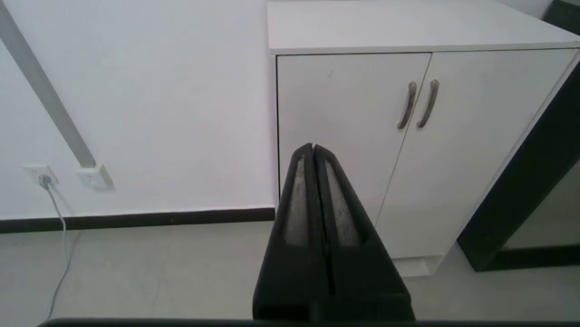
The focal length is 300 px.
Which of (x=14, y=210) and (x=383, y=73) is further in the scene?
(x=14, y=210)

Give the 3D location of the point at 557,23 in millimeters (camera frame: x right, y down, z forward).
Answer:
(559, -300, 615)

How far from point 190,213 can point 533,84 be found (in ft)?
3.01

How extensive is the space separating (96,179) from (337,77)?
29.51 inches

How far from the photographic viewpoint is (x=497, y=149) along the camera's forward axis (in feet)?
1.81

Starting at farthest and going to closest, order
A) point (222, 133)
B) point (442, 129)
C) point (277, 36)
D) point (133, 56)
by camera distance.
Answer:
point (222, 133)
point (133, 56)
point (442, 129)
point (277, 36)

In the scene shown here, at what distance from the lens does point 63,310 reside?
82.1 cm

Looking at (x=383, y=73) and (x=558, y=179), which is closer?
(x=383, y=73)

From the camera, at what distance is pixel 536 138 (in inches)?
26.13

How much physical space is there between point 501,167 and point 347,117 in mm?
356

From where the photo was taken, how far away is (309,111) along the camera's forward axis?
45.4 cm

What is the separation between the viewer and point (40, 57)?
2.043ft

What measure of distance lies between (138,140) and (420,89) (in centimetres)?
68.0

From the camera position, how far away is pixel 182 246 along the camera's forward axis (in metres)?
0.96

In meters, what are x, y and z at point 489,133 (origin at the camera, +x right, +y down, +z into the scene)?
(0.357, -0.062, 0.524)

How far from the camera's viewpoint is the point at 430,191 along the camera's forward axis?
2.035 ft

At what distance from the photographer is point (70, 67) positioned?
2.104ft

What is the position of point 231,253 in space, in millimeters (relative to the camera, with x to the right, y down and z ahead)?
(-180, 271, 941)

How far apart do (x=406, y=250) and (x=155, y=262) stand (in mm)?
739

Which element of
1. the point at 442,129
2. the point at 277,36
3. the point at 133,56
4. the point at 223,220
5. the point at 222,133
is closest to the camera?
the point at 277,36

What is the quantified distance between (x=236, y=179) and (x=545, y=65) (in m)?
0.73

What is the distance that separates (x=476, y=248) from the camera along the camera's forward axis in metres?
0.88

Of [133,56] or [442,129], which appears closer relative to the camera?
[442,129]
